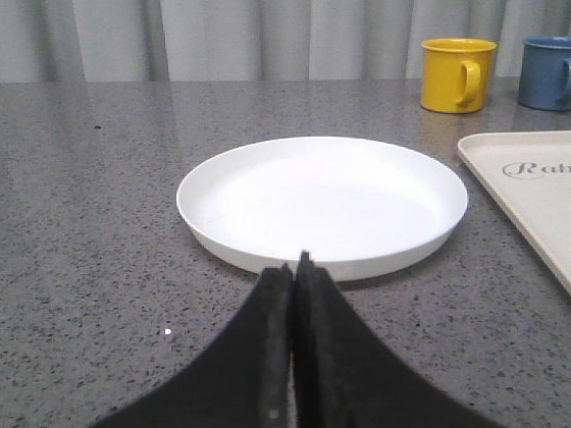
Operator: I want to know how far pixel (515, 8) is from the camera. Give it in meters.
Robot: 0.653 meters
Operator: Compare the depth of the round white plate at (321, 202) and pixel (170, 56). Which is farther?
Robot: pixel (170, 56)
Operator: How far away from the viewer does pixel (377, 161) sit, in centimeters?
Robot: 39.4 centimeters
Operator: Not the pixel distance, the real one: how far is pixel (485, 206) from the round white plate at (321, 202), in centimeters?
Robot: 11.2 centimeters
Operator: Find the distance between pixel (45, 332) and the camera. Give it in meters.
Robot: 0.238 meters
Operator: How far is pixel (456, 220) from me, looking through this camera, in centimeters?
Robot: 27.8 centimeters
